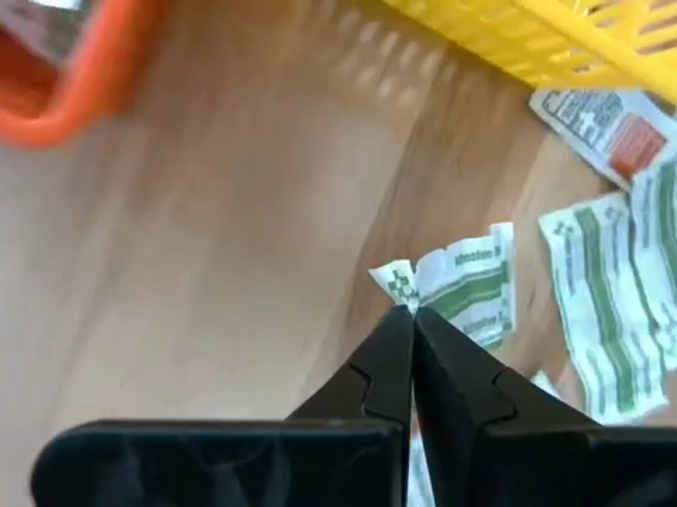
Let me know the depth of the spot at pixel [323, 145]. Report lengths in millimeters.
Roughly 140 mm from the viewpoint.
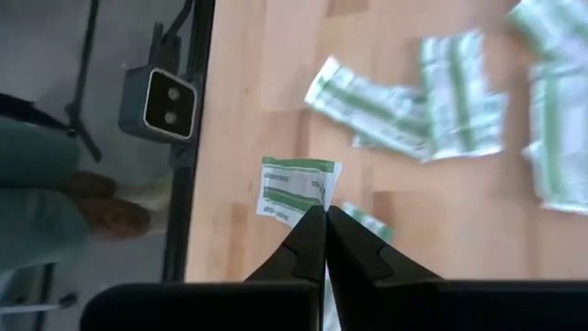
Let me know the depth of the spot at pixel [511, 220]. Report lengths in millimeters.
Roughly 162 mm from the viewpoint.
